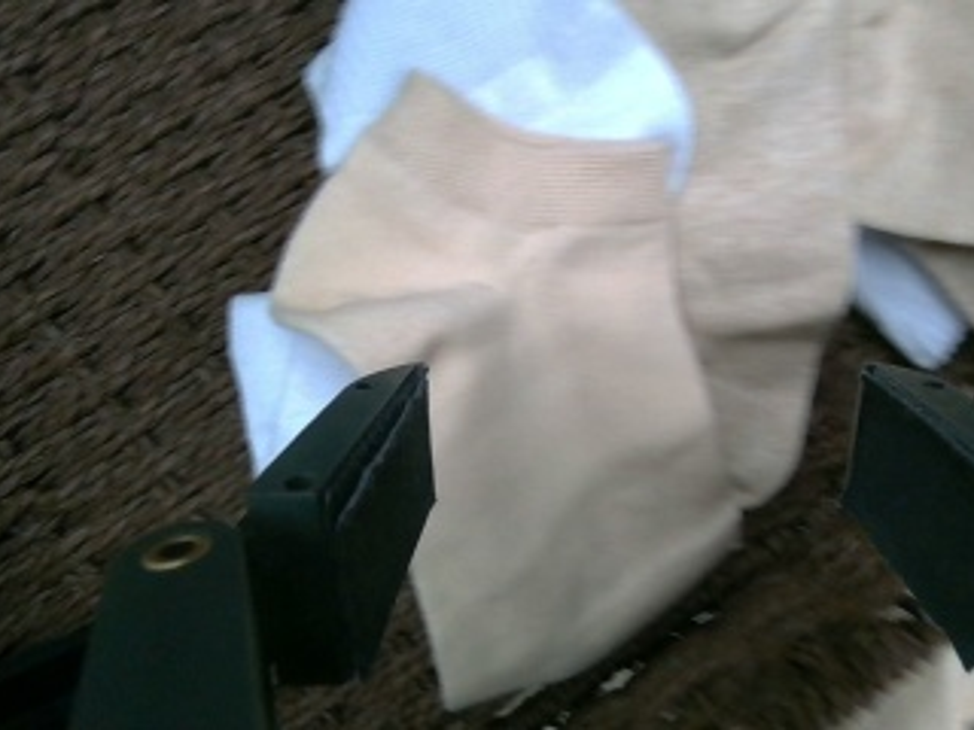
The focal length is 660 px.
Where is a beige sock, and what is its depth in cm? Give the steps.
Position in the image: (476, 260)
Opposite edges: (408, 85), (640, 624)
Size in the image = √((640 - 408)² + (624 - 85)²) = 587 px
Real size ≈ 13.9 cm
Depth = focal length × real size / size in the image = 660 × 13.9 / 587 = 15.6 cm
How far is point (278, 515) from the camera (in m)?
0.066
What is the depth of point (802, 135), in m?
0.164
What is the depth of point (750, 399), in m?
0.176
